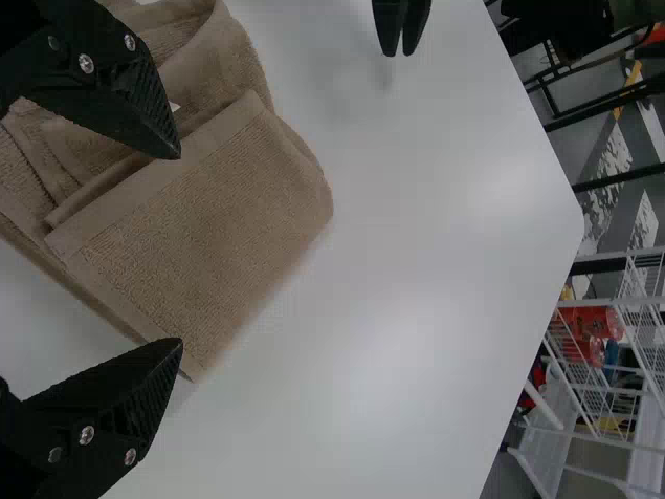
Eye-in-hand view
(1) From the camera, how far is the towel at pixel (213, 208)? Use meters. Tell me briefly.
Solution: From where the picture was taken, the towel at pixel (213, 208) is about 0.277 m away.
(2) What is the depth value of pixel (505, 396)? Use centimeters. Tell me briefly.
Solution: The estimated depth of pixel (505, 396) from the camera is 51.0 cm.
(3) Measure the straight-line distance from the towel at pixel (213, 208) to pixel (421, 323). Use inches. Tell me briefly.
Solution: The vector from the towel at pixel (213, 208) to pixel (421, 323) has a length of 10.4 in.
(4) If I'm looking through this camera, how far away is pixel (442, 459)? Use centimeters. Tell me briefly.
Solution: Seen from the camera, pixel (442, 459) lies at a depth of 42.6 cm.
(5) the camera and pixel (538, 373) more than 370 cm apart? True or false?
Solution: false
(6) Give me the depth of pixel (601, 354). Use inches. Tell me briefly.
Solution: Relative to the camera, pixel (601, 354) sits at a depth of 58.1 in.
